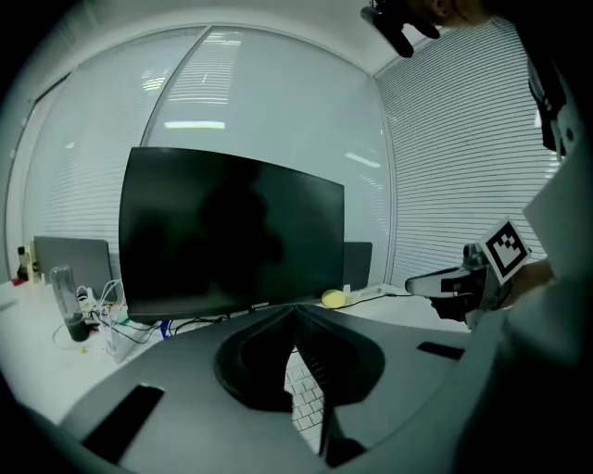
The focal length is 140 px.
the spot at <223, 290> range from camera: 28cm.
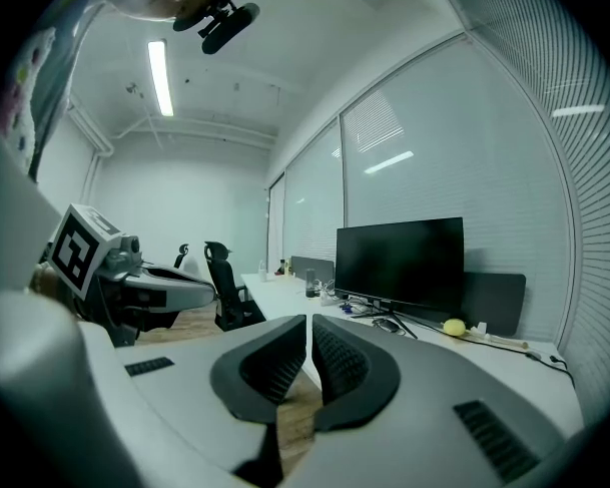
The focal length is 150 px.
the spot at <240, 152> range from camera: 302cm.
